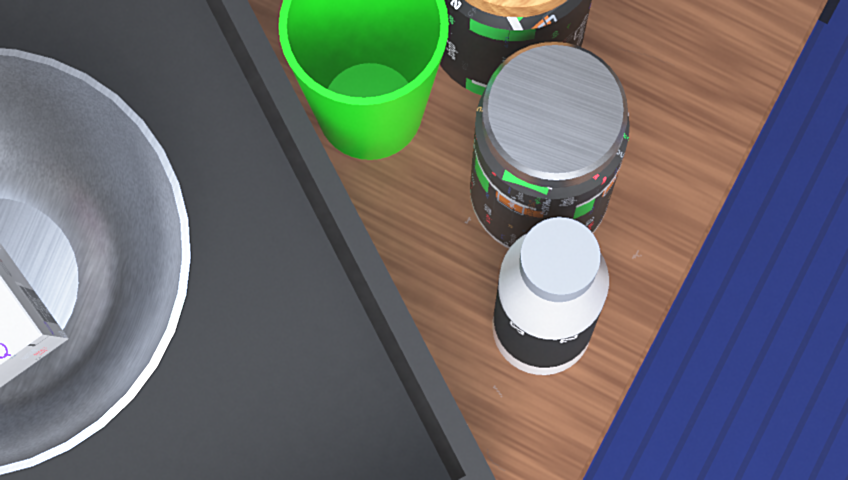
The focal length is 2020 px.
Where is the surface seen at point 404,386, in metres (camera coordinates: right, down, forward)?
(-0.008, 0.063, 0.864)

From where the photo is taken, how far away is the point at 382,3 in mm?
850

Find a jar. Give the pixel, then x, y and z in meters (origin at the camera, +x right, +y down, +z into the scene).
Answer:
[547, 140], at (0.048, -0.038, 0.781)

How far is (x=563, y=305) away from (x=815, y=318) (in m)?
0.872

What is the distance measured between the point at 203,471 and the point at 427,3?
219 millimetres

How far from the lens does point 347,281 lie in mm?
880

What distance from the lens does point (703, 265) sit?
1620mm

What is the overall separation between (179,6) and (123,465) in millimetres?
209

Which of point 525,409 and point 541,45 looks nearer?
point 541,45

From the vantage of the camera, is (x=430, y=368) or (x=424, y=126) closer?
(x=430, y=368)

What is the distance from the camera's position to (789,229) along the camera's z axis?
162.8 centimetres

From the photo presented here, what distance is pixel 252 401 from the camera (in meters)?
0.866

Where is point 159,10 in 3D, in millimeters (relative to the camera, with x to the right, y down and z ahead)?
(-119, -104, 913)

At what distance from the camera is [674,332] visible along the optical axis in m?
1.605

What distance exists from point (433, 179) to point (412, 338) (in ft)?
0.382

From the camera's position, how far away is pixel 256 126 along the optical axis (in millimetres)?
899

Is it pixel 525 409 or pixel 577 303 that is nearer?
pixel 577 303

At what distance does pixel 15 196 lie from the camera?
0.886 m
